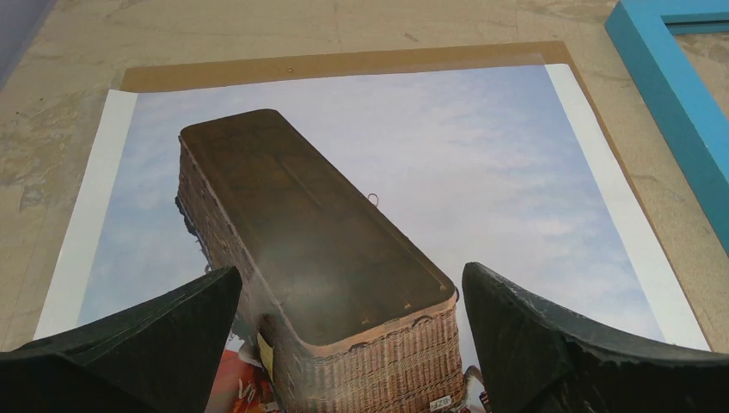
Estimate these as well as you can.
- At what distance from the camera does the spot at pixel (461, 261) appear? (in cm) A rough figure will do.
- I'd estimate 18 cm.
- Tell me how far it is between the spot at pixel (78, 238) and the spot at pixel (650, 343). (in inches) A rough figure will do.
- Estimated: 10 in.
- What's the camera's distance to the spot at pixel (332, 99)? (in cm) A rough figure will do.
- The depth is 24 cm.
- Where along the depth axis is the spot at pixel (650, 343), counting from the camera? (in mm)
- About 72 mm from the camera.
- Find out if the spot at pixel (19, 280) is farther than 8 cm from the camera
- yes
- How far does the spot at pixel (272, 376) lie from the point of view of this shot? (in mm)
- Estimated at 161 mm.
